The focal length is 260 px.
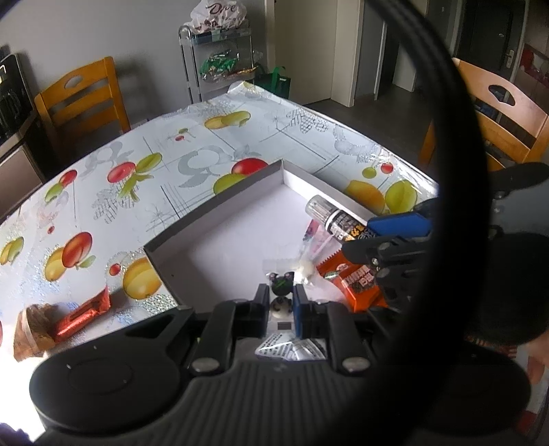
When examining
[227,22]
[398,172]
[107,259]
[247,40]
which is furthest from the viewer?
[247,40]

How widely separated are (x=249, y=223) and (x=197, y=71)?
1.183 meters

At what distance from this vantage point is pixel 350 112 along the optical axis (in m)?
2.031

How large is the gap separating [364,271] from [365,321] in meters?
0.131

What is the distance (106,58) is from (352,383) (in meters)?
1.317

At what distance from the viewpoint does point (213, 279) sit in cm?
24.4

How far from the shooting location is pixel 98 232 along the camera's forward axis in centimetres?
29.2

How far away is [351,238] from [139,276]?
22.5 cm

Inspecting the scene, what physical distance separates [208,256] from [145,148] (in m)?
0.289

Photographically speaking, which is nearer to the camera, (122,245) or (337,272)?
(337,272)

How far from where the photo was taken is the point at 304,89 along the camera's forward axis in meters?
1.913

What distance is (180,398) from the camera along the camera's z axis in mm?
46

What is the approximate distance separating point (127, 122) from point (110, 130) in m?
0.109

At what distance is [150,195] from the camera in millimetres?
331

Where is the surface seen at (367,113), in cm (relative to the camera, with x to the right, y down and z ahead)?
(79.8, -103.4, 202.7)

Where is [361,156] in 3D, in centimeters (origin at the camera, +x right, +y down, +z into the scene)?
(11.8, -10.2, 34.0)

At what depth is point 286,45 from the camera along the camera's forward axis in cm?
148.8

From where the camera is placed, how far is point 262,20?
1.141m

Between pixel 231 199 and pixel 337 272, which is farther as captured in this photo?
pixel 231 199

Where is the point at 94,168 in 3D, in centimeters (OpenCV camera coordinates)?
(-35.6, -11.5, 38.7)

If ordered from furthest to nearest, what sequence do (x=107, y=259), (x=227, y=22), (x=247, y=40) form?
(x=247, y=40) → (x=227, y=22) → (x=107, y=259)

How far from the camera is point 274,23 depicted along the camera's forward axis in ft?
3.941

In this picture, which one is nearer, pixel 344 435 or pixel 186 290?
pixel 344 435
